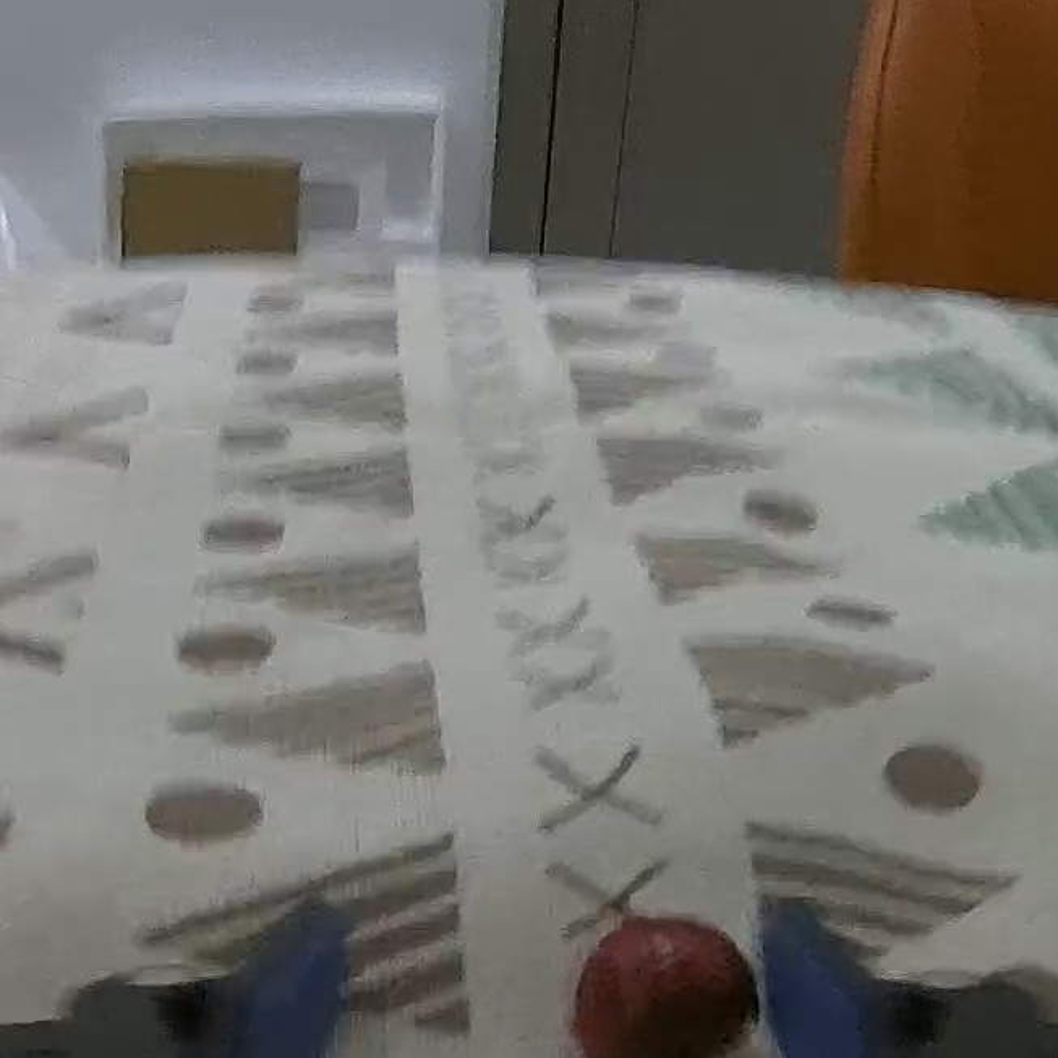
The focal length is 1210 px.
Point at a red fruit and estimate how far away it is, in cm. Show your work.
Pixel: (665, 992)
Edge pixels: (575, 1039), (738, 949)
Apparent size = √((738 − 575)² + (1039 − 949)²) = 186 px
Real size ≈ 2.6 cm
Depth = focal length × real size ÷ apparent size = 1210 × 2.6 ÷ 186 = 16.9 cm
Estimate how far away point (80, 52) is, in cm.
138.6
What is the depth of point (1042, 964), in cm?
18.1
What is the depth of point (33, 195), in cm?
149.1
